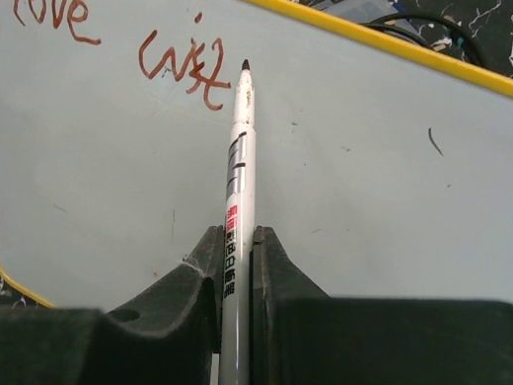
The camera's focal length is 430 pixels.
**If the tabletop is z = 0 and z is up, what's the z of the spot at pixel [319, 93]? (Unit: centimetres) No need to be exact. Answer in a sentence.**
It's 22 cm up.

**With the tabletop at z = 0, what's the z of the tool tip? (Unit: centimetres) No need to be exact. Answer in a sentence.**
The tips are 23 cm up.

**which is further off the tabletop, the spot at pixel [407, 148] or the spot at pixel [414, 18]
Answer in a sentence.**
The spot at pixel [407, 148] is higher.

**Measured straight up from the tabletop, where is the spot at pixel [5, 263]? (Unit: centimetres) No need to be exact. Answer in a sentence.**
Its height is 4 cm.

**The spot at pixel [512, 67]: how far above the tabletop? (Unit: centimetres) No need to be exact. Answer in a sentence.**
Its height is 0 cm.

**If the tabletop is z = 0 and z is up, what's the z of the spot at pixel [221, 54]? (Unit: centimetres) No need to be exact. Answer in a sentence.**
Its height is 22 cm.

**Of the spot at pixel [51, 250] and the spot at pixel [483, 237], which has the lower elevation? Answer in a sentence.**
The spot at pixel [51, 250] is lower.

